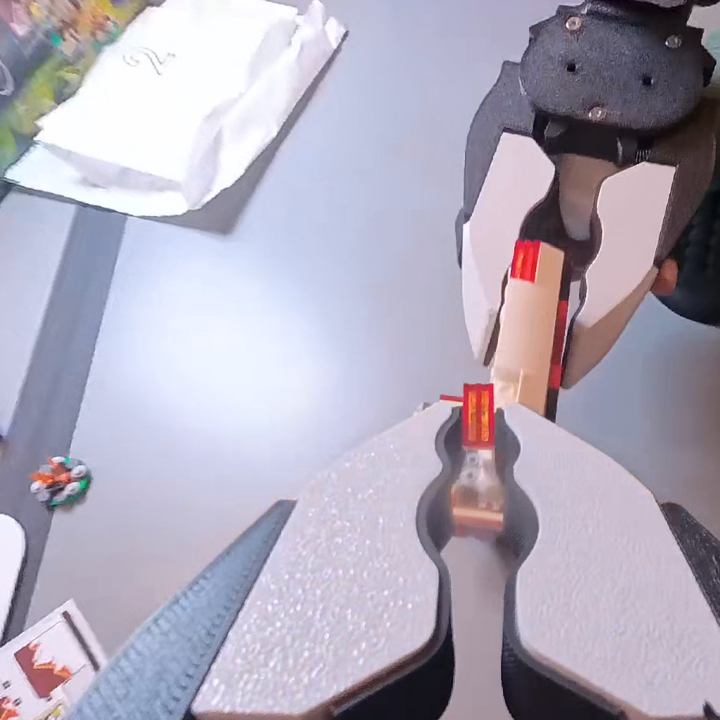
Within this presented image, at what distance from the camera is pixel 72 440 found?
42.5 centimetres

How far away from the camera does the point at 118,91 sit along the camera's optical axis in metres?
0.564

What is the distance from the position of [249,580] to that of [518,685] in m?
0.040

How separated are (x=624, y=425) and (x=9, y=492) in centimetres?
39.7

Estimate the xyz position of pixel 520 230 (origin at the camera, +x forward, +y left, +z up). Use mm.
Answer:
(224, -65, 49)

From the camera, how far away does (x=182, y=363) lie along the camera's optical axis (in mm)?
439

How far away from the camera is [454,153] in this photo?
0.492m

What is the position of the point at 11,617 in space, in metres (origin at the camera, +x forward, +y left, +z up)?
(0.365, 0.199, -0.156)

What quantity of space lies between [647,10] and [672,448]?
0.218 meters

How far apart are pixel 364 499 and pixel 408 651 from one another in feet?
0.105

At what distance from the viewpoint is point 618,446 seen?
32.0cm

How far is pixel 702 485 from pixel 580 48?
0.231 meters

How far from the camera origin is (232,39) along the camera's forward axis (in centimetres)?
58.4

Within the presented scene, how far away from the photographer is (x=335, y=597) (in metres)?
0.076

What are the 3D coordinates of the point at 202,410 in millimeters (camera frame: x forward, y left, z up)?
(413, 100, -39)

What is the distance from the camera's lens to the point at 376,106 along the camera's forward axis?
1.791ft

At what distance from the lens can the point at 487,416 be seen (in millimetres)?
136
